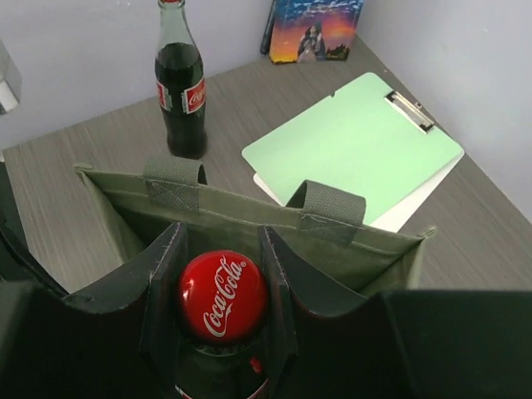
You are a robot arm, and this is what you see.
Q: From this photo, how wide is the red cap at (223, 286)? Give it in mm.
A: Approximately 24 millimetres.
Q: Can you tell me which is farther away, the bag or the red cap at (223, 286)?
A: The bag lies farther out.
